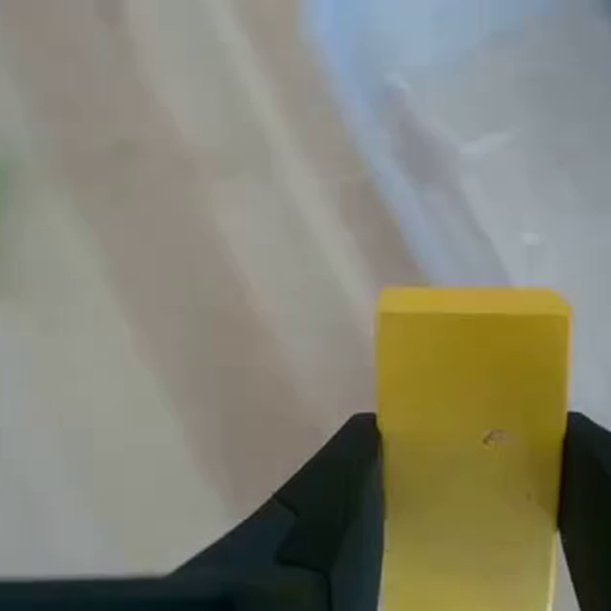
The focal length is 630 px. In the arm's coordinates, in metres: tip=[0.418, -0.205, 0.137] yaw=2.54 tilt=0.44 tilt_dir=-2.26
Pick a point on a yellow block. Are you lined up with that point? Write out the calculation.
Yellow block: pixel (474, 459)
Where the gripper would land: (455, 450)
Error right in the image ≈ 0.001 m
Error up in the image ≈ 0.000 m
Image right, in the arm's axes = (cos(yaw), sin(yaw)) = (cos(2.54), sin(2.54)) = (-0.824, 0.566)
Image up, in the arm's axes = (-sin(yaw), cos(yaw)) = (-0.566, -0.824)
Move = error right × image right + error up × image up = 0.001 × (-0.824, 0.566) + 0.000 × (-0.566, -0.824) = (-0.001, 0.001) m
Target = tip + move = (0.418, -0.205) + (-0.001, 0.001) = (0.417, -0.204) m
Distance to move = √((-0.001)² + 0.001²) = 0.001 m
Lined up (within 0.02 m)? 0.001 < 0.02, so yes
